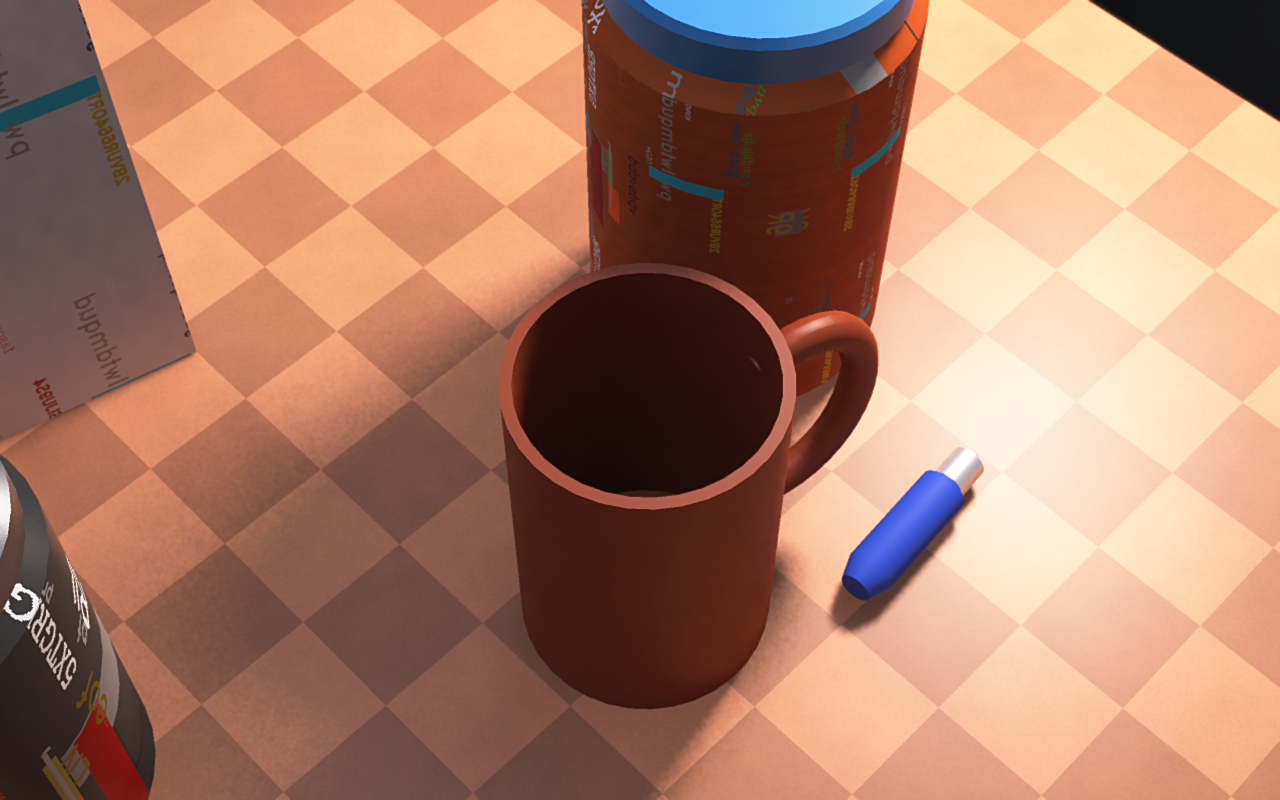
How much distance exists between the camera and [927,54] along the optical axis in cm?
63.3

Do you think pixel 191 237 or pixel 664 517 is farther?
pixel 191 237

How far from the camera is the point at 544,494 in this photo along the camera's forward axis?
426 millimetres

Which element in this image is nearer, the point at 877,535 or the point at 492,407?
the point at 877,535

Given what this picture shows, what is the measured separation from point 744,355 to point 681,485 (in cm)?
7.9

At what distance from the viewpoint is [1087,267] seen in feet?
1.91

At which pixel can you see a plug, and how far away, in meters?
(911, 525), 0.515 meters

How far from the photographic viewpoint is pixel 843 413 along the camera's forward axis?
49.8 centimetres

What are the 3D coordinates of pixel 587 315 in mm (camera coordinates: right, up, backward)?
(-13, 21, -457)

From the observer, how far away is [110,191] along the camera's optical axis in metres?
0.49

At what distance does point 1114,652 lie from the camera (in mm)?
510

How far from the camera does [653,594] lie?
446 millimetres

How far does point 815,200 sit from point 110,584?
22.1 centimetres

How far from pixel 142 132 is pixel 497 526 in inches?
7.55

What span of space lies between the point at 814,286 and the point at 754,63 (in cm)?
8.8

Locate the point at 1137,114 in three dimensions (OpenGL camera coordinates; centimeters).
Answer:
(16.4, 9.4, -61.8)

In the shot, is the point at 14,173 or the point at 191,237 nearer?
the point at 14,173

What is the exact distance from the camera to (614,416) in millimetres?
499
